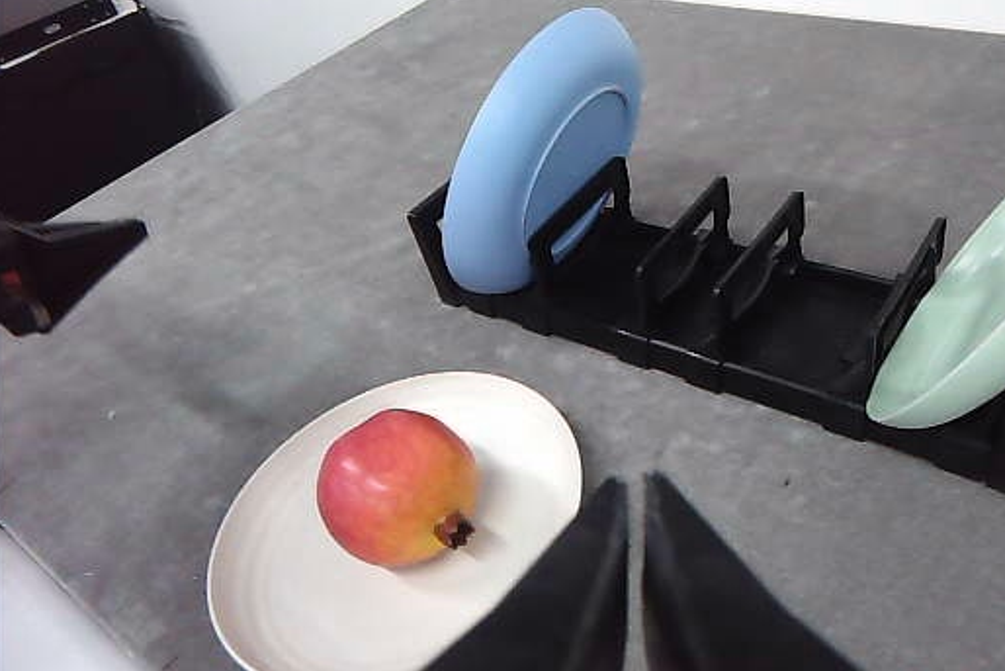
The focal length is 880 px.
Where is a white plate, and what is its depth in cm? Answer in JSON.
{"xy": [327, 625], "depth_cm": 44.8}
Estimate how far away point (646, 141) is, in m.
0.77
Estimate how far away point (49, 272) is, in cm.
47.5
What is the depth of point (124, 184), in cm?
87.6
